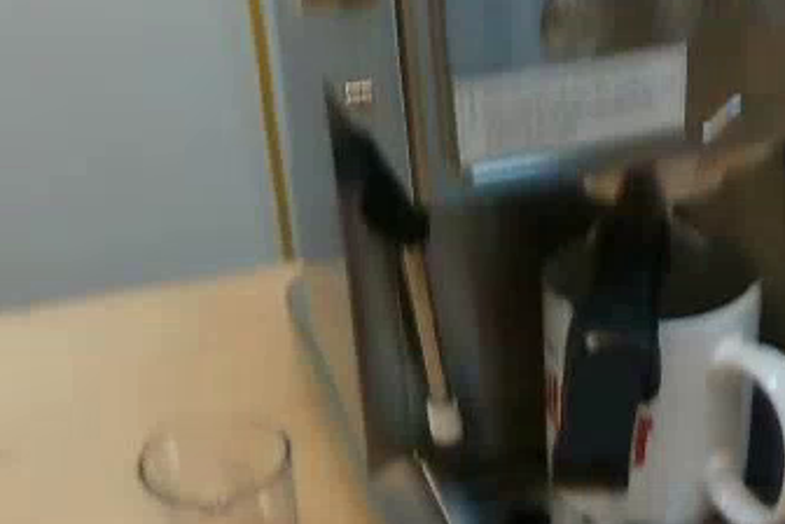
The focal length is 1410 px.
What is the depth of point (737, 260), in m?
0.522
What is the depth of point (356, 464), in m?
0.609
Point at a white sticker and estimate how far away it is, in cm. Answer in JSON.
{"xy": [545, 108], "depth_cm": 39.6}
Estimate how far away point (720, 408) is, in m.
0.516
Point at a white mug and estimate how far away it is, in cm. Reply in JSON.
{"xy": [690, 440], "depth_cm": 52.0}
